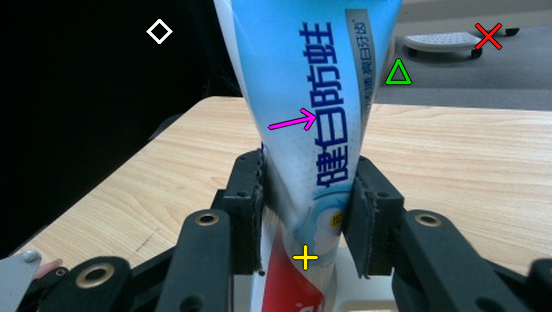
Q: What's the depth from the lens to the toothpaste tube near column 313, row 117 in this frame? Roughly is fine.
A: 75 mm
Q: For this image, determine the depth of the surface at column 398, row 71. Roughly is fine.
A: 1700 mm
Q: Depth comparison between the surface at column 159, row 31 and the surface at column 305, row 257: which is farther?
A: the surface at column 159, row 31
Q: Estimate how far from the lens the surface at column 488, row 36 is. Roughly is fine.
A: 1787 mm
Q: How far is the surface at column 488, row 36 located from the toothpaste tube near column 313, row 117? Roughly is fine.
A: 2305 mm
